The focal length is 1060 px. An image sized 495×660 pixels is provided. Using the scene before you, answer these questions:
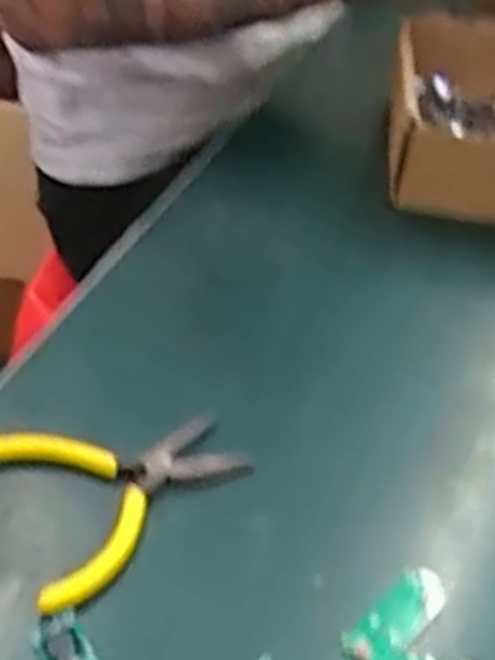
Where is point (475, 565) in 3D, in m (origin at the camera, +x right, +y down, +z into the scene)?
(0.097, 0.100, 0.448)

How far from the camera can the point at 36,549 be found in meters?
0.43

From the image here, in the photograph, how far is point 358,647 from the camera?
0.41 m

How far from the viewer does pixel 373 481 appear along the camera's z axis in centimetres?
49.0

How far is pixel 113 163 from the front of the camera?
0.83m

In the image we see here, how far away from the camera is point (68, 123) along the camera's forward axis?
0.83m

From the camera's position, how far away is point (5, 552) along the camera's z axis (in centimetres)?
42.8

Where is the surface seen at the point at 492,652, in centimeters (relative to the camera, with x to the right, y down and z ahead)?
(9.8, 12.8, 41.5)

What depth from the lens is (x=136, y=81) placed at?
82.5 cm

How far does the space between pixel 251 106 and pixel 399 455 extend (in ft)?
1.25

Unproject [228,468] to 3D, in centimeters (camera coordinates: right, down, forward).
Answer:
(-0.8, 6.2, 47.3)

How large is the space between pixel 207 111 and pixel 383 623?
48.7 cm

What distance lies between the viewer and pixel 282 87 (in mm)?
801

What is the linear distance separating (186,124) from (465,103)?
0.21 metres

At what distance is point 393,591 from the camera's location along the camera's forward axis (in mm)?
431

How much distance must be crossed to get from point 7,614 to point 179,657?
0.08 metres
